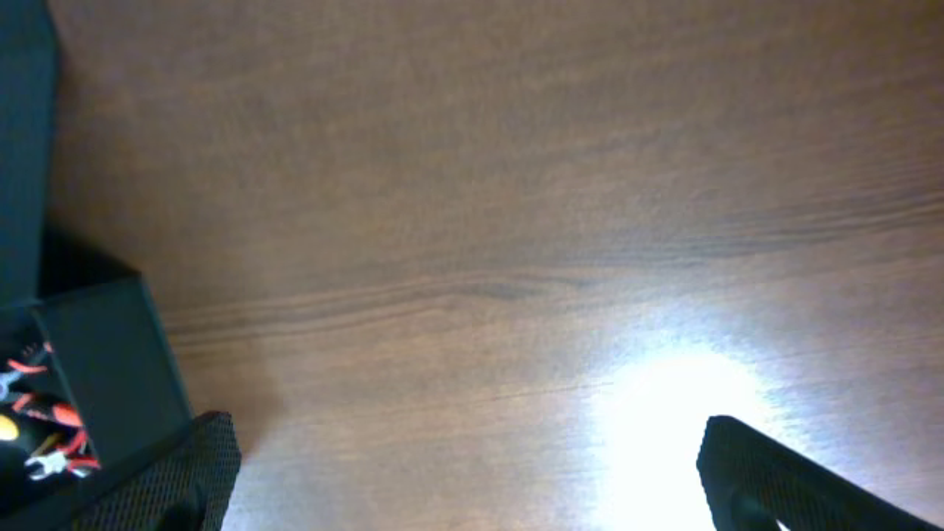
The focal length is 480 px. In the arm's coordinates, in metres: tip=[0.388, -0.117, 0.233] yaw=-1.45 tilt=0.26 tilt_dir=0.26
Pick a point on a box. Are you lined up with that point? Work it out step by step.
Box: at (77, 304)
Going straight down, the gripper lands at: (482, 256)
Offset right in the picture ≈ -0.250 m
Offset up in the picture ≈ -0.026 m
Picture right, in the arm's axes = (cos(yaw), sin(yaw)) = (cos(-1.45), sin(-1.45)) = (0.121, -0.993)
Picture up, in the arm's axes = (-sin(yaw), cos(yaw)) = (0.993, 0.121)
Move = offset right × picture right + offset up × picture up = -0.250 × (0.121, -0.993) + (-0.026) × (0.993, 0.121) = (-0.056, 0.245) m
New position = tip + move = (0.388, -0.117) + (-0.056, 0.245) = (0.332, 0.128) m
Length of the move = √((-0.056)² + 0.245²) = 0.251 m
Lined up (within 0.02 m)? 0.251 ≥ 0.02, so no
